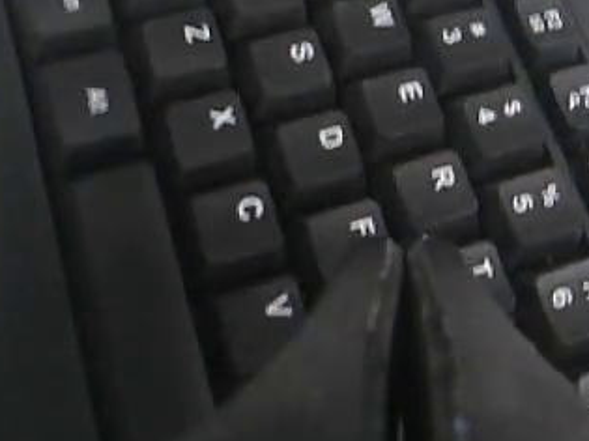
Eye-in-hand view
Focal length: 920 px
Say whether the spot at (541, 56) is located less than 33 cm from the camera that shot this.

yes

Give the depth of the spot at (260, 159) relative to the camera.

17.9 cm

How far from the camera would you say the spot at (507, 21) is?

19.4 cm

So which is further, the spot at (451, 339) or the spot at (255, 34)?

the spot at (255, 34)

